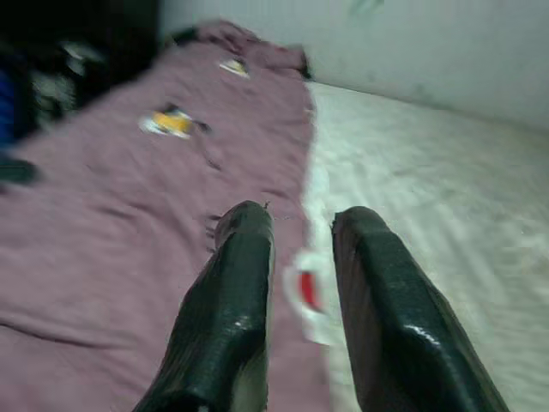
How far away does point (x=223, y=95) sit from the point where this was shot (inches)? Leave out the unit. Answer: 33.6
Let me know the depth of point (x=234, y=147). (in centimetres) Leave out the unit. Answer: 59.5
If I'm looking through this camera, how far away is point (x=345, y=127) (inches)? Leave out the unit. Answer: 36.2
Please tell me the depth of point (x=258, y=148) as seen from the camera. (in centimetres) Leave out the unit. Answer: 61.3
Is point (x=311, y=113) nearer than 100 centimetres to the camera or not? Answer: Yes
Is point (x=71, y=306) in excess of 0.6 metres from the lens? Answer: No
